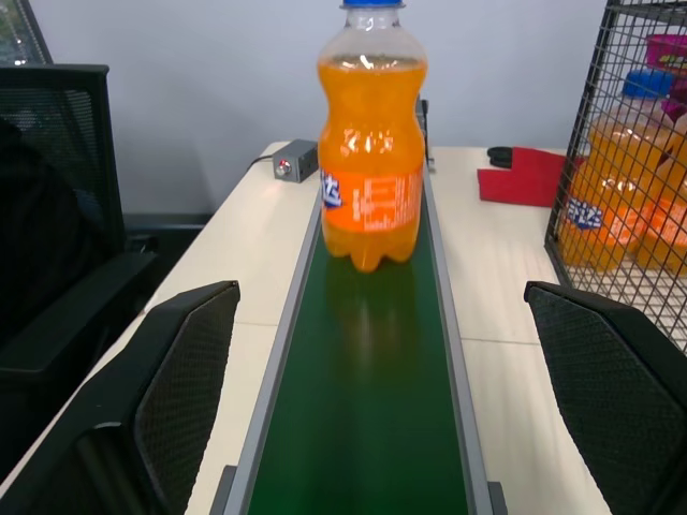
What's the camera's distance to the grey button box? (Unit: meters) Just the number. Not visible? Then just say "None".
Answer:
0.530
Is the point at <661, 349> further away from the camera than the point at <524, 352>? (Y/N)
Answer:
N
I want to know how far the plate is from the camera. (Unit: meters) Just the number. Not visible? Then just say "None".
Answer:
None
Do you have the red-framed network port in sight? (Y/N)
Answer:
N
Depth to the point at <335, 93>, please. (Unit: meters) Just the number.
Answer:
0.234
